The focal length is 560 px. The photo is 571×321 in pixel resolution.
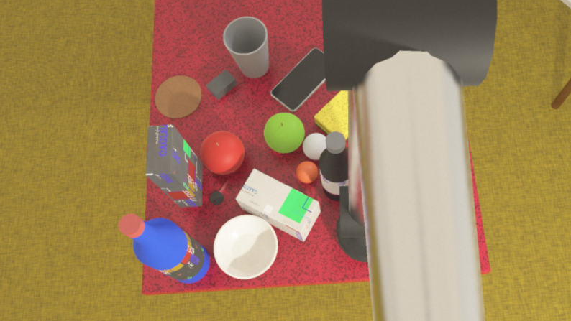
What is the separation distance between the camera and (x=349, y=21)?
292 millimetres

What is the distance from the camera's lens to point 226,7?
1.229 metres

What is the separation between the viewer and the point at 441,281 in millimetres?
293

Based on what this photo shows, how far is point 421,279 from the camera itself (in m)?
0.294

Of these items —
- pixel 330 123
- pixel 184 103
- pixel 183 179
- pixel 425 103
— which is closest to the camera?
pixel 425 103

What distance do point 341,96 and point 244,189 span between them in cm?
26.7

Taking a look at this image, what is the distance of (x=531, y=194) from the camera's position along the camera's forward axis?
1767 millimetres

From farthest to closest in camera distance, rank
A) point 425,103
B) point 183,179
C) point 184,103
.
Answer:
1. point 184,103
2. point 183,179
3. point 425,103

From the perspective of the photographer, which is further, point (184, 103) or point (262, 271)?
point (184, 103)

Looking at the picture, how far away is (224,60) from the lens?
118.3 centimetres

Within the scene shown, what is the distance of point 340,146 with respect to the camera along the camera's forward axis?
84.2 centimetres

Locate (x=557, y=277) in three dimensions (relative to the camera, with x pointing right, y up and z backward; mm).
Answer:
(820, -353, -1673)

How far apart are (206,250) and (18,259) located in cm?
112.4

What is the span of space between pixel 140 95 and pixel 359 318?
3.585 feet

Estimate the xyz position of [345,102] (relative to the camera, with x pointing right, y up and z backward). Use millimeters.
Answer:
(116, 112, -1083)

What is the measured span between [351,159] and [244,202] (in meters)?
0.458

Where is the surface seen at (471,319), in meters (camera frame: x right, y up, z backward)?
(0.099, -0.085, -0.297)

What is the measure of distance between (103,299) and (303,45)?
1.114m

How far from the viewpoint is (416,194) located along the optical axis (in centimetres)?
29.5

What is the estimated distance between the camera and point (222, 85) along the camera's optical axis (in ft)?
3.735

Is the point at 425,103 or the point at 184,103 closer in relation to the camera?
the point at 425,103

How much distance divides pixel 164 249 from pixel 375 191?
23.12 inches

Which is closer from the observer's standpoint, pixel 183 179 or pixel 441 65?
pixel 441 65
